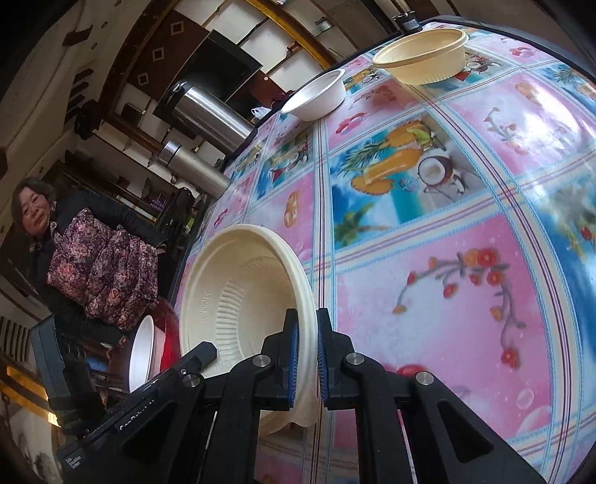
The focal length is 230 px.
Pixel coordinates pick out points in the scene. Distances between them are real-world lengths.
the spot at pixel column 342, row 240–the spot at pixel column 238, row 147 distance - 55.5 cm.
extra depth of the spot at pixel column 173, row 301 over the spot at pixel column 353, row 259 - 25.4 cm.
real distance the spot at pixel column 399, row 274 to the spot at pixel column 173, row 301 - 44.5 cm.
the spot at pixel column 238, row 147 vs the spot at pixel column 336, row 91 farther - The spot at pixel column 238, row 147.
